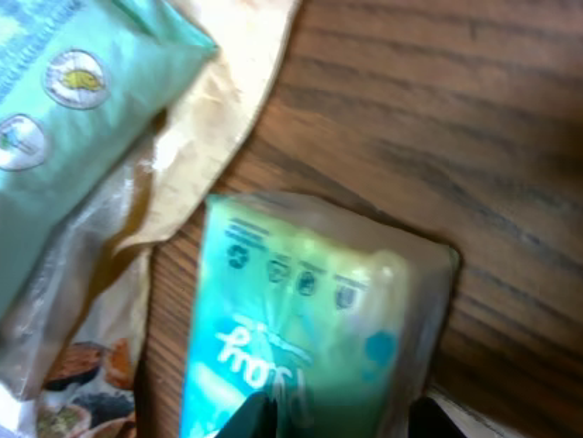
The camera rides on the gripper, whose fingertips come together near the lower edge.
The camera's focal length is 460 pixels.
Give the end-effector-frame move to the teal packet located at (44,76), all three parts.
6.8 centimetres left / 6.5 centimetres up / 3.4 centimetres forward

